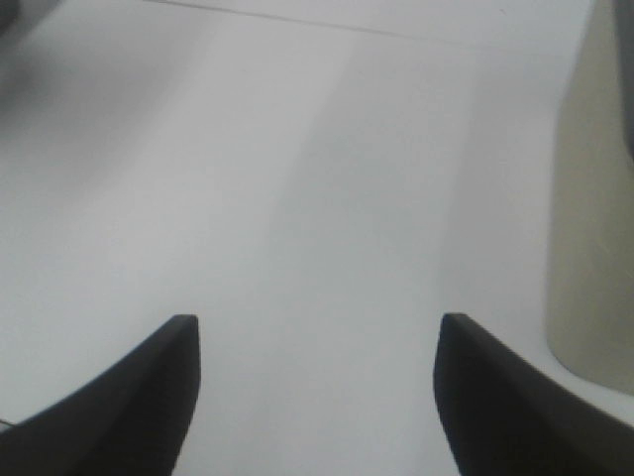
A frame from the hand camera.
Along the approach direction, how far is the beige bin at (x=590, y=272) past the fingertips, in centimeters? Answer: 19.4 centimeters more.
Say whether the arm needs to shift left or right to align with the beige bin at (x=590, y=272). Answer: The beige bin at (x=590, y=272)? right.
